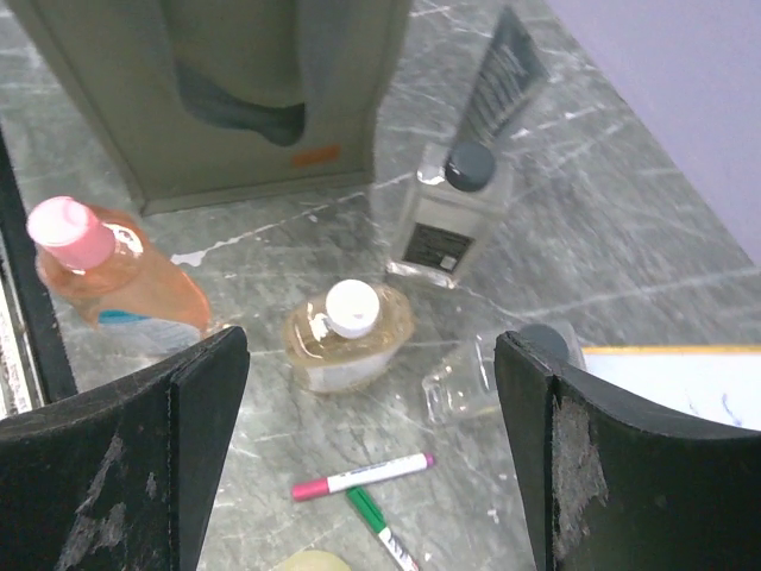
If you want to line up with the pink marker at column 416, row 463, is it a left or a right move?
right
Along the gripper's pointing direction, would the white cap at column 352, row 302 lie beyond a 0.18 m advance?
no
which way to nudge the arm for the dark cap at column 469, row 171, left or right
right
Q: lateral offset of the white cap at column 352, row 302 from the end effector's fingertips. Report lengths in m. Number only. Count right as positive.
-0.018
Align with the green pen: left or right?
left
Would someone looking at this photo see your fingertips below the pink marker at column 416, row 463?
no
